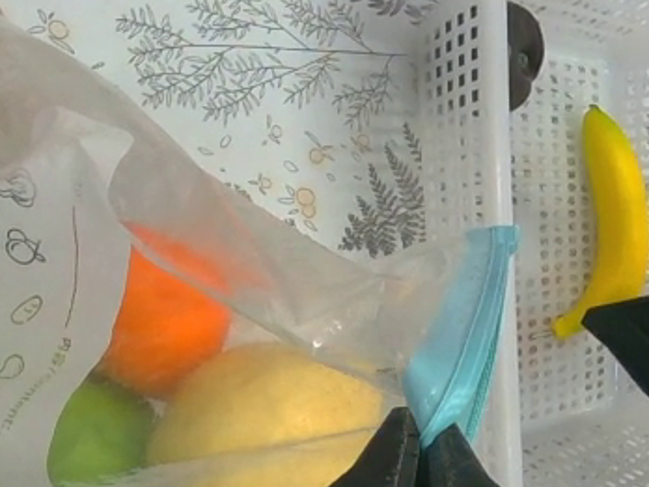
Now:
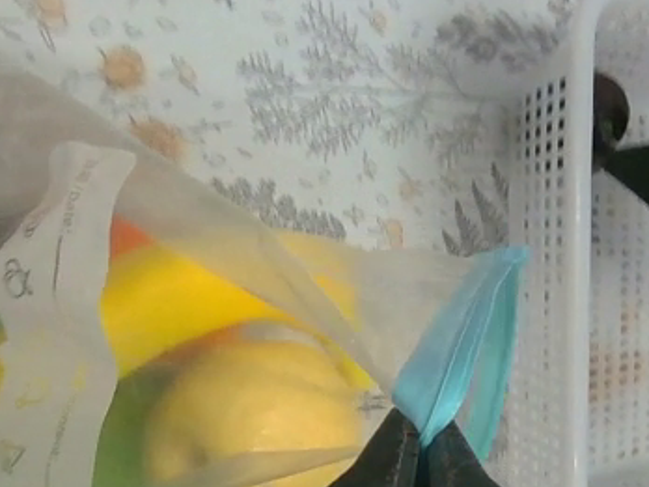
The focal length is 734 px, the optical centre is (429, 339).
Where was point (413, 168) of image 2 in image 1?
[320, 131]
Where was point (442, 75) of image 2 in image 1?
[346, 30]
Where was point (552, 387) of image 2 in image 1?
hidden
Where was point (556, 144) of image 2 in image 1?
[471, 98]
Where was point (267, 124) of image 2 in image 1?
[157, 86]
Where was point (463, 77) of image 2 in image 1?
[367, 32]
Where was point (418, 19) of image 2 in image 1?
out of view
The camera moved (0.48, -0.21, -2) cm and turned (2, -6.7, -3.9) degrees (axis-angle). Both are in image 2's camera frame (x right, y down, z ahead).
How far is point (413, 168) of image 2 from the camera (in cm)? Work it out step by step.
In image 1: (320, 131)
Lens distortion: small
With the camera's turn undone = (320, 131) rotated by (-2, 6.7, 3.9) degrees = (420, 156)
Disparity in y = 156 - 168 = -12 px
Pixels from centre = 156 - 339 = -183 px
Depth = (focal length * move down - pixels from centre * move ahead) / disparity = (734 * (-0.21) - (-183) * (-2)) / (-12) = (-154.14 - 366) / (-12) = -520.14 / (-12) = 43.3 cm
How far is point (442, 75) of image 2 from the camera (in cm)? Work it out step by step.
In image 1: (346, 30)
Lens distortion: small
With the camera's turn undone = (346, 30) rotated by (-2, 6.7, 3.9) degrees = (453, 59)
Disparity in y = 59 - 75 = -16 px
Pixels from centre = 59 - 339 = -280 px
Depth = (focal length * move down - pixels from centre * move ahead) / disparity = (734 * (-0.21) - (-280) * (-2)) / (-16) = (-154.14 - 560) / (-16) = -714.14 / (-16) = 44.6 cm
